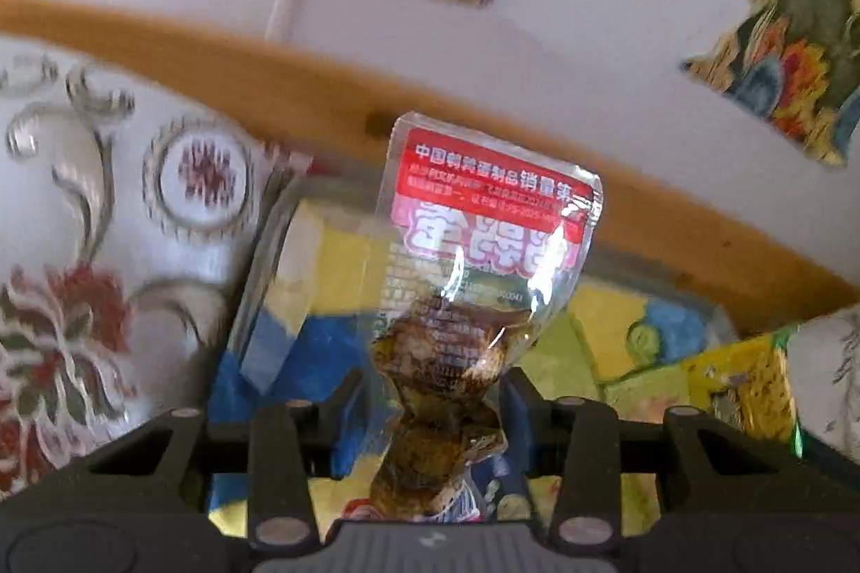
How wide should I open the fingers to get around the red label?
[A] 78 mm [B] 166 mm [C] 17 mm [D] 36 mm
Answer:
[C] 17 mm
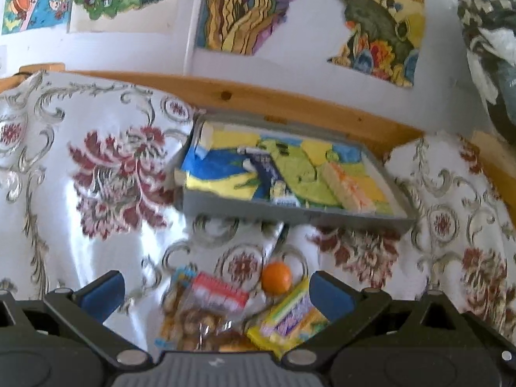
How wide should I open the fingers to get around the small orange at <276, 277>?
[A] 16 mm [B] 34 mm
Answer:
[B] 34 mm
